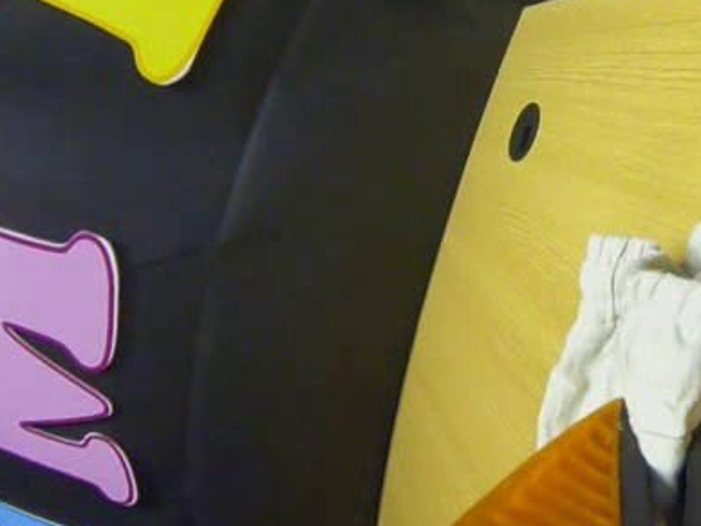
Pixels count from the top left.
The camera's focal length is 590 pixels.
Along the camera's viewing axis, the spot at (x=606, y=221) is 32.6 centimetres out.
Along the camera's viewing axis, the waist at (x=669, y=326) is 12.8 centimetres out.
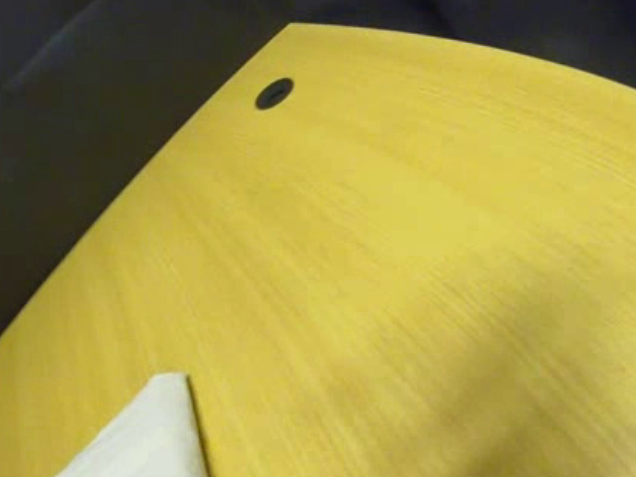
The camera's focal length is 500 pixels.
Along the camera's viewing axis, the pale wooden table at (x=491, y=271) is 26.5 centimetres out.
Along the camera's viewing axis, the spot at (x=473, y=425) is 21.6 centimetres out.
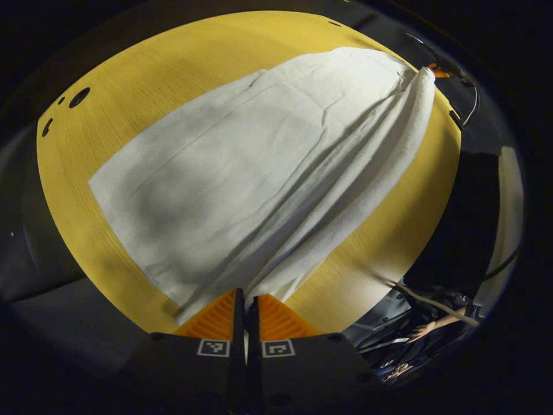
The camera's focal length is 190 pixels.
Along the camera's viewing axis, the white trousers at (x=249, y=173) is 17.0 centimetres out.
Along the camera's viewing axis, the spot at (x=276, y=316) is 9.0 centimetres out.
